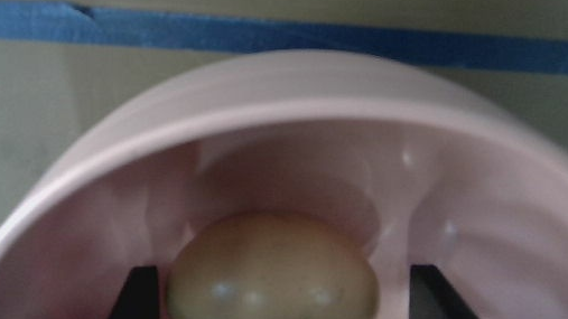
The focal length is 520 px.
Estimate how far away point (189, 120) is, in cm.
7.5
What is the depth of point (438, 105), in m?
0.082
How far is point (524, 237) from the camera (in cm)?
12.0
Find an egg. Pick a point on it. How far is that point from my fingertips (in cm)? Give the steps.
Where the fingertips would meet: pixel (281, 287), depth: about 16.0 cm
Egg: pixel (272, 301), depth: about 12.6 cm
Forward = object depth - fingertip depth = 12.6 - 16.0 = -3.4 cm
Right of the fingertips: about -0.5 cm
Down from the fingertips: about -0.9 cm
Distance = sqrt(forward^2 + right^2 + down^2) = sqrt((-3.4)^2 + (-0.5)^2 + (-0.9)^2) = 3.6 cm
